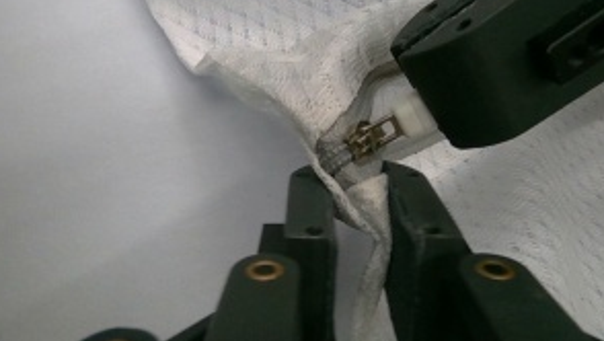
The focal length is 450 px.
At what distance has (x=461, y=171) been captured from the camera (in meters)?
0.134

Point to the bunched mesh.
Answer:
(356, 210)

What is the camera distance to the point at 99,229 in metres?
0.121

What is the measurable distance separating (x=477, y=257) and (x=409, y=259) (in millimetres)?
11

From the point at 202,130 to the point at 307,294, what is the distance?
0.272ft

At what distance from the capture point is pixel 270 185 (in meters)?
0.136

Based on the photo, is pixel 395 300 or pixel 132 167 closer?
pixel 395 300

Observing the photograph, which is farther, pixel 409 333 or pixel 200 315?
pixel 200 315

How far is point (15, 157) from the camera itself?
0.129 m

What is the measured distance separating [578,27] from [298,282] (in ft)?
0.188

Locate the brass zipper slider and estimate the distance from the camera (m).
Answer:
(364, 138), 0.093 m

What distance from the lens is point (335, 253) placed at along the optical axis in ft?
0.262

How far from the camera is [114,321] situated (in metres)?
0.109

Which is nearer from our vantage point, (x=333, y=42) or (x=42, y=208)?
(x=333, y=42)

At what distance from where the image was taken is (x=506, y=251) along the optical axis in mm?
117

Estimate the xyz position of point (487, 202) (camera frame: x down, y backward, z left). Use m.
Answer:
(0.009, -0.128, -0.054)

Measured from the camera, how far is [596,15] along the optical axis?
6.6 centimetres

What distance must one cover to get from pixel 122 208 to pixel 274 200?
4.3 cm

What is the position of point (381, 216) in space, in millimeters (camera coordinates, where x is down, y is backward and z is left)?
(9, -88, -16)
